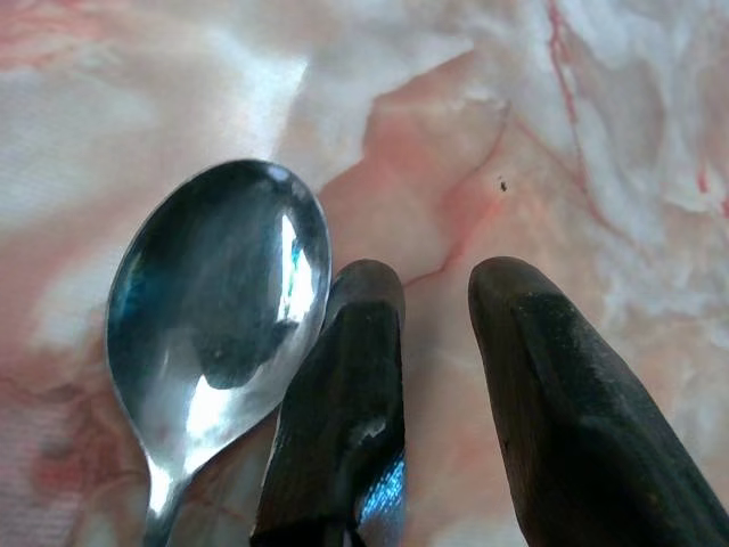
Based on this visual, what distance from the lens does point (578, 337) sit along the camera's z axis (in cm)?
6.5

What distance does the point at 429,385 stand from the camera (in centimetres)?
12.1

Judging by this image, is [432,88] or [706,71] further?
[706,71]

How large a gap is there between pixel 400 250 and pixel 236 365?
56mm

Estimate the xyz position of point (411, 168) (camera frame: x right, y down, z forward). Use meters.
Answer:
(0.015, -0.030, 0.137)

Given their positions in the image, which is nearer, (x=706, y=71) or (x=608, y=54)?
(x=608, y=54)

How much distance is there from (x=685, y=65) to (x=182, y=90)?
0.259m

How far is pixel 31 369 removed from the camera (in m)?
0.082

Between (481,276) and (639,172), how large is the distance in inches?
5.83

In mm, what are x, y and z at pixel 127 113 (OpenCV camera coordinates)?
(-53, -35, 102)

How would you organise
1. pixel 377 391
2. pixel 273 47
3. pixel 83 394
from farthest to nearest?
pixel 273 47 > pixel 83 394 > pixel 377 391

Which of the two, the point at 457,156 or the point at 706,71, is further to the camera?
the point at 706,71

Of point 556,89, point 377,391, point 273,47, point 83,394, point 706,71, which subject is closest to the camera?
point 377,391

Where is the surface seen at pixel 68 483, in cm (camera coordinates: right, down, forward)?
(-5.2, 3.8, 8.0)

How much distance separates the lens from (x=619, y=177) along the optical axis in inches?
7.44

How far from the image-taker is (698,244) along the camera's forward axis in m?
0.208

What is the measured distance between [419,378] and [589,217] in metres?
0.102

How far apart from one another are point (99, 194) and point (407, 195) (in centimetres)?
7.9

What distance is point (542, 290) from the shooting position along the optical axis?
77mm

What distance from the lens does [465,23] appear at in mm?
164

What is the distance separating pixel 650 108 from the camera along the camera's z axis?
0.213 m

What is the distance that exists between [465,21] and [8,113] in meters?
0.143

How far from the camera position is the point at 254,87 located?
11.8cm
